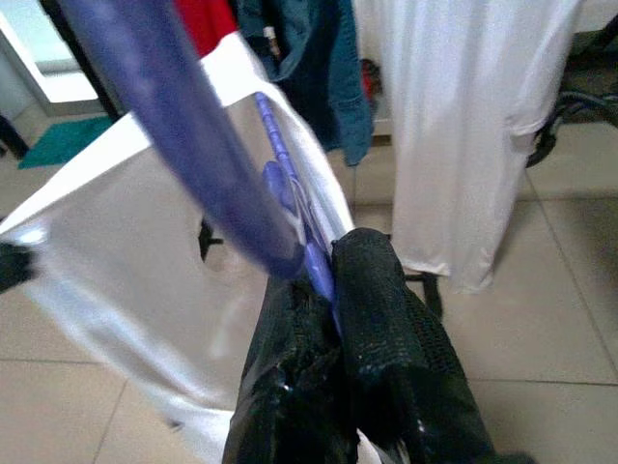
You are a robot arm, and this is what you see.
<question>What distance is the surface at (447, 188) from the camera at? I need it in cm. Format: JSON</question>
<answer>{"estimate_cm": 69.5}</answer>
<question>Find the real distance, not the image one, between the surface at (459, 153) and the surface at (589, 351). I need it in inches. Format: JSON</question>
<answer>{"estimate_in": 25.5}</answer>
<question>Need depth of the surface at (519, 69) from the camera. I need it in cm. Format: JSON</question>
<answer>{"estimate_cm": 53.3}</answer>
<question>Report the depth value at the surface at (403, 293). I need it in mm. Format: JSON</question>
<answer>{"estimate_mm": 67}</answer>
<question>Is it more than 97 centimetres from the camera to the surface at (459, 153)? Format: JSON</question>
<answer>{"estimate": false}</answer>
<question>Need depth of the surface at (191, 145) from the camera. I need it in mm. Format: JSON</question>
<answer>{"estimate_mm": 84}</answer>
